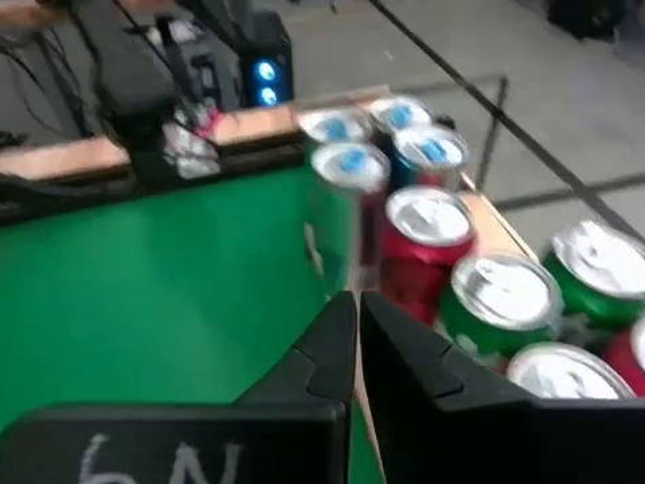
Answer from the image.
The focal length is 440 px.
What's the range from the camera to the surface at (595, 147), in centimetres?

196.4

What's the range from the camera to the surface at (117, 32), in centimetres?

48.9

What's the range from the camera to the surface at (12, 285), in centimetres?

48.0

